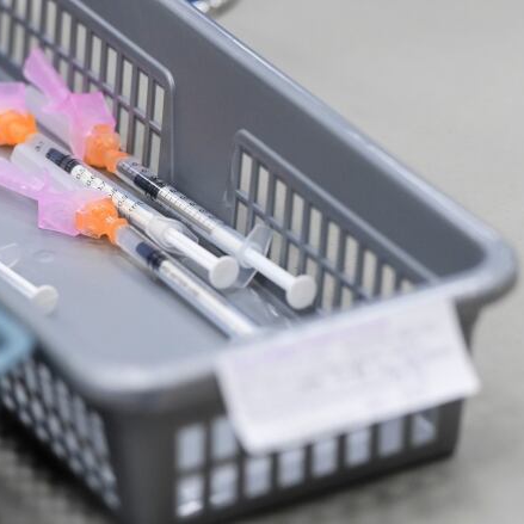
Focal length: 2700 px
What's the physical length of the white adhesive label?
~7.1 centimetres

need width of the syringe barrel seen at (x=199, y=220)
~0.7 centimetres

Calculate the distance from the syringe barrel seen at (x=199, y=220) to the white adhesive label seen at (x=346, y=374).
~16.3 centimetres

